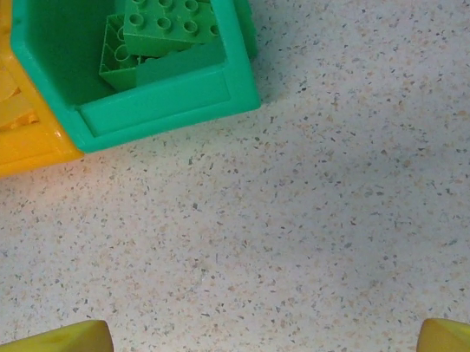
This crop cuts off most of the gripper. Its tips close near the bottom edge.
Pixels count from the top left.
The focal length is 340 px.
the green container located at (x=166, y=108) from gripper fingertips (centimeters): 14.7
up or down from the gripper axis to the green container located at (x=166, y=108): up
